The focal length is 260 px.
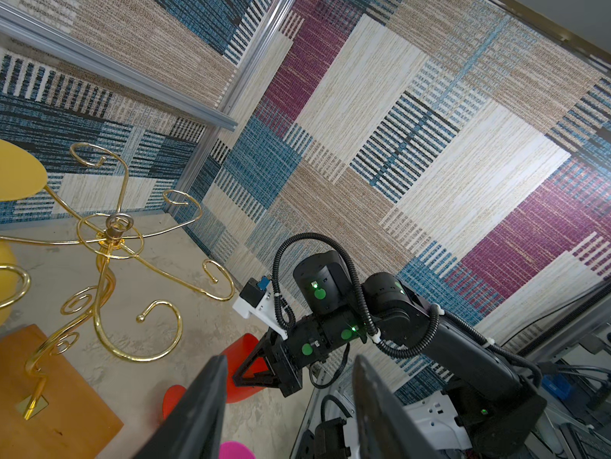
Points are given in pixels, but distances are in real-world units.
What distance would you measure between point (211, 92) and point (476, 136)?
707mm

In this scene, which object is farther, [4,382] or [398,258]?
[398,258]

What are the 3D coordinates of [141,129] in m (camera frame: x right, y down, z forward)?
(-0.427, -0.243, 0.631)

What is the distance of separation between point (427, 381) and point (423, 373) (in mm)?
23

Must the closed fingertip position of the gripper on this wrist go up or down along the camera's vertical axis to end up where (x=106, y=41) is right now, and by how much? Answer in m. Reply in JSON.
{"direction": "up", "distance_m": 0.379}

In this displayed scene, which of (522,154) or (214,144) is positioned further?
(214,144)

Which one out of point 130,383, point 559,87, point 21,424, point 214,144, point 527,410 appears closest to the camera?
point 21,424

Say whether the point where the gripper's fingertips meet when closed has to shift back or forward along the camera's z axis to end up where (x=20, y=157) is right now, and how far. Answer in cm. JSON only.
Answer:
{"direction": "forward", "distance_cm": 10.1}

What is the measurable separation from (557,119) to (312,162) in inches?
21.48

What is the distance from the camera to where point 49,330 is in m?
0.413

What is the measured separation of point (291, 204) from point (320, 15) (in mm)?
488

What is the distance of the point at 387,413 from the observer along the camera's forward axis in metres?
0.072

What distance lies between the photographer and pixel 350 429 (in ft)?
1.564

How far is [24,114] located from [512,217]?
102.3 centimetres

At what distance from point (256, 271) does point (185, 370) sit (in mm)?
371

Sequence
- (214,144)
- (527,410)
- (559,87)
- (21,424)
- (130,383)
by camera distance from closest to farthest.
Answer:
(21,424), (527,410), (130,383), (559,87), (214,144)

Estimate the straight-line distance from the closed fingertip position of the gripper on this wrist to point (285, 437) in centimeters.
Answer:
60.9

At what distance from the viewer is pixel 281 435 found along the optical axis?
0.571 meters

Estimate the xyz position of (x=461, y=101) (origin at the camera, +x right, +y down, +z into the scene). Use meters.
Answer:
(0.363, -0.281, 0.621)

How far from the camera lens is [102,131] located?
55.4 cm

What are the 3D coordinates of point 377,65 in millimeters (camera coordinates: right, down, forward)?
(182, -393, 662)

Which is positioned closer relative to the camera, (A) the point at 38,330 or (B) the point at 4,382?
(B) the point at 4,382

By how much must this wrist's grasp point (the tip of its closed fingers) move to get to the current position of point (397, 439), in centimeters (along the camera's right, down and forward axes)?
(3.0, -0.1, -3.0)

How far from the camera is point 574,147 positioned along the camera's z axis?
58.2 centimetres

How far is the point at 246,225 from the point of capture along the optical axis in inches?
33.35

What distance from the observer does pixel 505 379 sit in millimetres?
387

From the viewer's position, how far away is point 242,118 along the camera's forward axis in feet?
2.618
